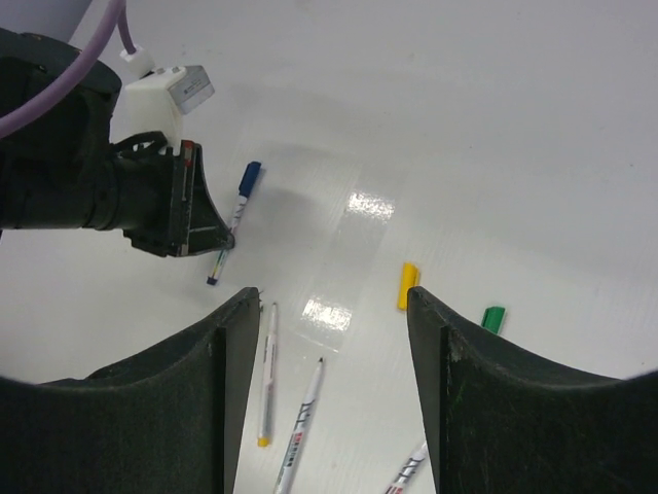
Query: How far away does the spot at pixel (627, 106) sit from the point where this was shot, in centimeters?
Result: Around 35.3 centimeters.
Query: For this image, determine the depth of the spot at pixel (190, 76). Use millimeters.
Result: Around 314 millimeters.
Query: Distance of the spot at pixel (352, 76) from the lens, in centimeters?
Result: Around 44.7 centimeters.
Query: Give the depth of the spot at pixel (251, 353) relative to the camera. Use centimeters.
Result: Around 13.2 centimeters.
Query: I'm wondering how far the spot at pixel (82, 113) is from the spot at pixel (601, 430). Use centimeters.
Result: Around 28.1 centimeters.
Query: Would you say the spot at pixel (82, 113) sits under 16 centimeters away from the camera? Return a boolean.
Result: False
